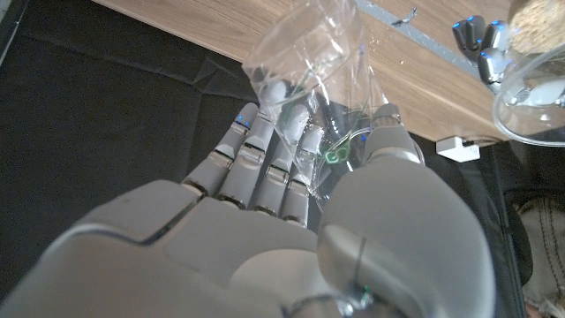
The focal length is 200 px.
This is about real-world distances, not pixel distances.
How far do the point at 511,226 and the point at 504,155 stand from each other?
265 mm

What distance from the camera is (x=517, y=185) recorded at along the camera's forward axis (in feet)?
2.73

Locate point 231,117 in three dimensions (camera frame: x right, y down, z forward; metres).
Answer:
(-0.146, -0.119, 0.526)

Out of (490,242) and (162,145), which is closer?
(162,145)

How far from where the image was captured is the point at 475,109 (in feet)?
1.90

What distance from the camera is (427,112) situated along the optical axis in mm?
628

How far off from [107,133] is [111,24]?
10.18 inches

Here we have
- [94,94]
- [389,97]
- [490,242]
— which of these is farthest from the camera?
[490,242]

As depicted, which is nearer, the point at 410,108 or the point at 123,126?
the point at 123,126

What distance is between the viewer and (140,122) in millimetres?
457

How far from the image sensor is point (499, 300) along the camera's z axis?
2.286 ft

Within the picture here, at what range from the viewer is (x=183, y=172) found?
462mm

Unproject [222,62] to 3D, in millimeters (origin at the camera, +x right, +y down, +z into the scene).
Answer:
(-176, -268, 547)

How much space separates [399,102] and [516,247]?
2.485 ft

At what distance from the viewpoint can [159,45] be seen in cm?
50.5

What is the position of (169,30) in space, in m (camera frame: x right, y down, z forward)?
(-0.289, -0.311, 0.487)

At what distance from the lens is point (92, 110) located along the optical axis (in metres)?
0.43

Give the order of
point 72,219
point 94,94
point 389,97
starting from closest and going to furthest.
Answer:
point 72,219, point 94,94, point 389,97

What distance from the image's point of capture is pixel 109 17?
0.47m

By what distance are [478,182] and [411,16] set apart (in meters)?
0.77

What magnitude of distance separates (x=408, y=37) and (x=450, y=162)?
1.960 ft

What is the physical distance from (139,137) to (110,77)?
0.15m

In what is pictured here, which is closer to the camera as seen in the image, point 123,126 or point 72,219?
point 72,219
